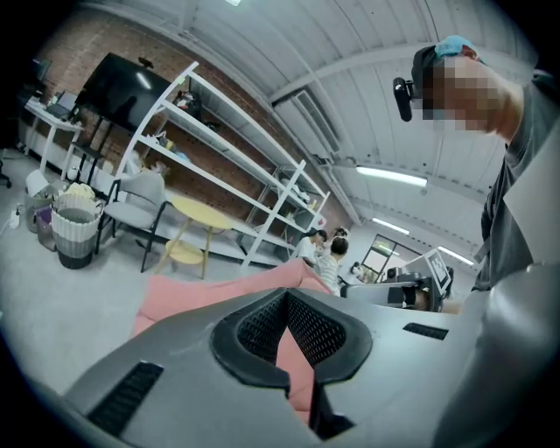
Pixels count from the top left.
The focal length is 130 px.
Looking at the surface at (180, 297) and the surface at (370, 144), what sits nearer the lens is the surface at (180, 297).
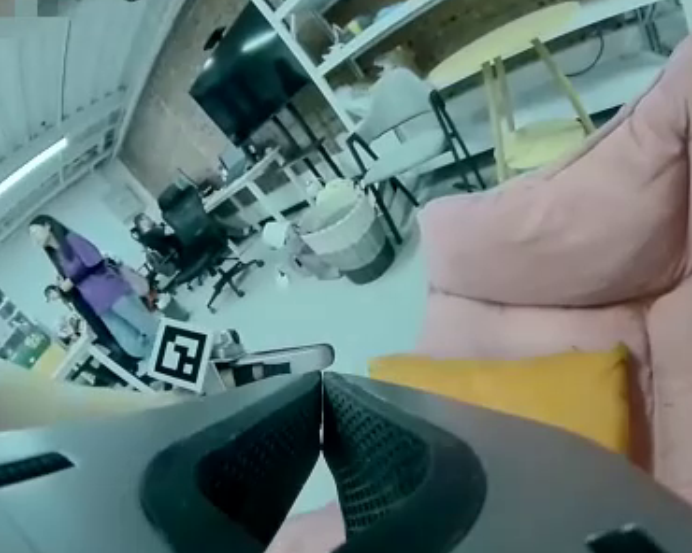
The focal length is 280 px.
Looking at the surface at (139, 172) and the surface at (302, 131), what sits nearer the lens is the surface at (302, 131).
